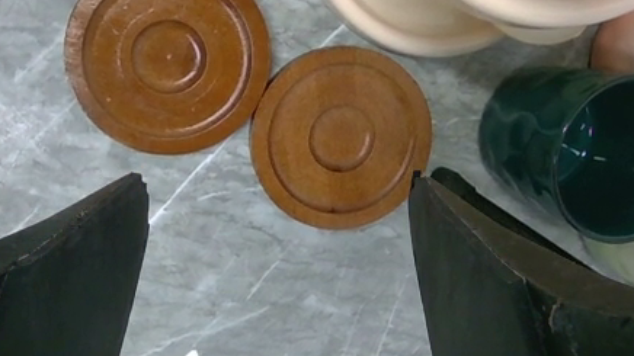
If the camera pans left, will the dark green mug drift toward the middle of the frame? no
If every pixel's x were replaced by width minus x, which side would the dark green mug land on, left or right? left
